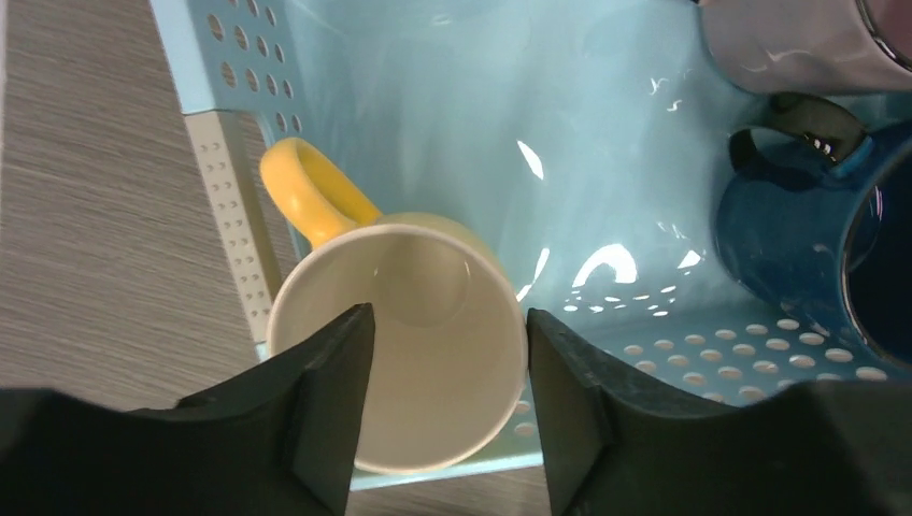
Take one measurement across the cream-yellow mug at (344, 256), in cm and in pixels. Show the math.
True size ~ 11.2 cm
Endpoints: (265, 154), (488, 441)
Apparent size = sqrt((488 - 265)**2 + (441 - 154)**2) = 363 px
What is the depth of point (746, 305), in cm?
23.6
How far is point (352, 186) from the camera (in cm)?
16.4
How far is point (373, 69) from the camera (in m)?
0.217
